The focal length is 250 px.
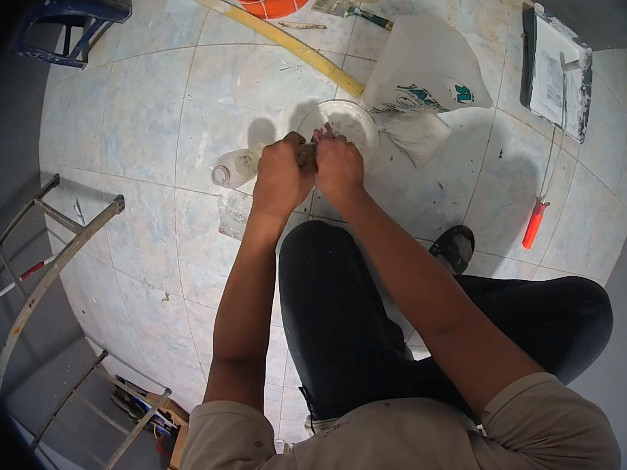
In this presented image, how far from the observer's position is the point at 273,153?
33.1 centimetres

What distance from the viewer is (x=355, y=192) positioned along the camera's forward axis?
0.376 meters

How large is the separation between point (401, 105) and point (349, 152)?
16.5 centimetres

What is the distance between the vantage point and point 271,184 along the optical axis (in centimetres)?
32.7

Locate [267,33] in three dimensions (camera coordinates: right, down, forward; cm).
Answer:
(-11.9, -45.1, 41.7)

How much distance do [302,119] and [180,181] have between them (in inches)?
14.81

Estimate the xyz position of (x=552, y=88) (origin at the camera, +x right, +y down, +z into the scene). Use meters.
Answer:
(0.628, -0.402, 0.335)

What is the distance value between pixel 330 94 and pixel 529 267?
803mm

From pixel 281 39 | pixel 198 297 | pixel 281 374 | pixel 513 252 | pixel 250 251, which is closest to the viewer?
pixel 250 251

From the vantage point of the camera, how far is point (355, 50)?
1.425 ft

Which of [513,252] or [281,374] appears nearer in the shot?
[513,252]

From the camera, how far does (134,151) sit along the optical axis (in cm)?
57.7

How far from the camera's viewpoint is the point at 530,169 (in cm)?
46.9

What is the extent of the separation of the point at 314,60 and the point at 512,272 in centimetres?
82.2

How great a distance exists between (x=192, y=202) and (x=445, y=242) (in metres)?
0.676

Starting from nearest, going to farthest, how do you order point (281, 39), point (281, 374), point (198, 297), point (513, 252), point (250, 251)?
1. point (250, 251)
2. point (281, 39)
3. point (513, 252)
4. point (198, 297)
5. point (281, 374)

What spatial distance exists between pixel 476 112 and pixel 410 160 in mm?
219

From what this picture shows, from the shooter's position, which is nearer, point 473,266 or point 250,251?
point 250,251

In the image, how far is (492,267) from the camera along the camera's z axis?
23.55 inches

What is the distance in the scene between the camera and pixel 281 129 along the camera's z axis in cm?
52.8

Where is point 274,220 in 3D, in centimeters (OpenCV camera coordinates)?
(-5.1, -2.0, 32.5)

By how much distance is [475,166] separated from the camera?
0.499 metres
